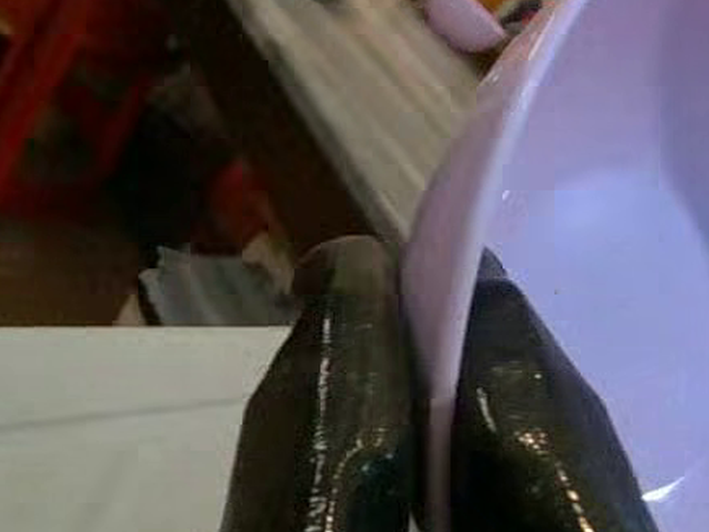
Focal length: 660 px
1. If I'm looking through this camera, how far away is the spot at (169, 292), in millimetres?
About 921mm.
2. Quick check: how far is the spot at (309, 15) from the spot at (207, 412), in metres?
They're about 0.446m apart.
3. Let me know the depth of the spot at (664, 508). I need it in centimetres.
Maybe 13.4cm.
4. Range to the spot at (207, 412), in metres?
That's 0.187m.
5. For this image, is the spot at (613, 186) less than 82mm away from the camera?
No.
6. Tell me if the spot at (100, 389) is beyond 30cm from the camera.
No.
